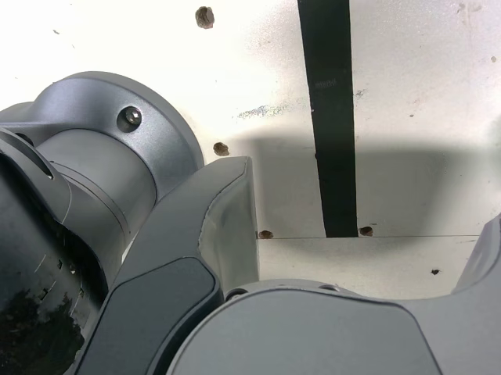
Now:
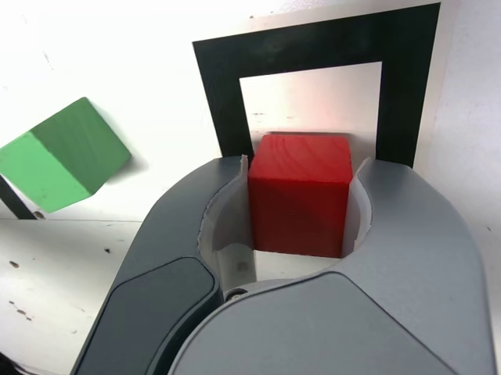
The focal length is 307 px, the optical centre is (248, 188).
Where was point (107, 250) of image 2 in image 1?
[435, 271]
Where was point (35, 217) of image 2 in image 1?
[358, 234]
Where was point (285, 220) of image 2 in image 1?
out of view
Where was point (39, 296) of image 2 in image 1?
hidden
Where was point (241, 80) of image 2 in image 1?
out of view
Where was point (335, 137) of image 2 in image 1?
out of view
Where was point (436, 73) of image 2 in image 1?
out of view
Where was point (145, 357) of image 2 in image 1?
on the gripper
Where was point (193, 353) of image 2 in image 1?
on the gripper
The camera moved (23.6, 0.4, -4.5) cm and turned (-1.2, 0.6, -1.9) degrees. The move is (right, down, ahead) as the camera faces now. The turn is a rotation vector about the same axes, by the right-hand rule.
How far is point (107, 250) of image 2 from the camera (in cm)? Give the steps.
Match in image 1: (435, 271)
Lens distortion: small
Without the rotation = (435, 271) rotated by (1.2, -0.6, 1.9) degrees = (427, 270)
Parallax in x = 427 - 107 = 320 px
Pixels from centre = 427 - 248 = 179 px
Depth = (focal length * move right - pixels from centre * move ahead) / parallax = (307 * 23.6 - 179 * (-4.5)) / 320 = (7245.2 - (-805.5)) / 320 = 8050.7 / 320 = 25.2 cm
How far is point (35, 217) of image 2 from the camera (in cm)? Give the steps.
Match in image 1: (358, 234)
Lens distortion: small
Without the rotation = (358, 234) rotated by (1.2, -0.6, 1.9) degrees = (353, 231)
Parallax in x = 353 - 35 = 318 px
Pixels from centre = 353 - 248 = 105 px
Depth = (focal length * move right - pixels from centre * move ahead) / parallax = (307 * 23.6 - 105 * (-4.5)) / 318 = (7245.2 - (-472.5)) / 318 = 7717.7 / 318 = 24.3 cm
